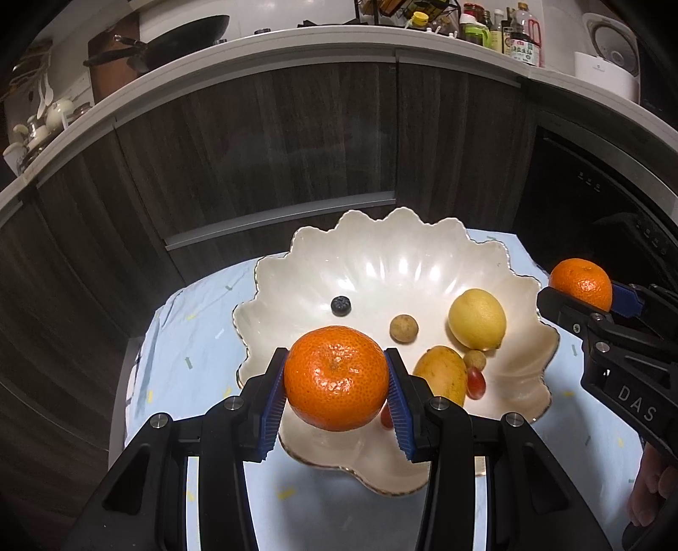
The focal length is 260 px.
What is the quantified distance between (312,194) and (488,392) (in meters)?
0.51

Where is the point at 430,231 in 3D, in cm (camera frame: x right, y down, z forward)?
(11.2, -6.8, 28.9)

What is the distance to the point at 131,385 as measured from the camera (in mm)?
226

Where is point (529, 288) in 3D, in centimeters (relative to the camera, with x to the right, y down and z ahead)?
(19.1, 0.0, 20.7)

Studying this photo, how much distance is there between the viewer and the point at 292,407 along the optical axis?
9.4 cm

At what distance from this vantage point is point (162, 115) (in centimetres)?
33.5

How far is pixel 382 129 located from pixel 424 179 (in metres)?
0.17

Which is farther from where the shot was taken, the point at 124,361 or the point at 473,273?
the point at 124,361

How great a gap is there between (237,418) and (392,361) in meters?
0.07

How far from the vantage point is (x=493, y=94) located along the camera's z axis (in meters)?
0.40

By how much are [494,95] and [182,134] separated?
700 mm

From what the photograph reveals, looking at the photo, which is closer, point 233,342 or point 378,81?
point 233,342

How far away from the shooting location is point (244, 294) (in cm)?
31.1

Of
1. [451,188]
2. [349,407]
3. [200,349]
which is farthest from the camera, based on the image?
[451,188]

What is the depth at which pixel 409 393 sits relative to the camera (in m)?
0.08

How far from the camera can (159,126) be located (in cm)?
34.9

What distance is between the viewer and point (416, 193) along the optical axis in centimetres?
59.1
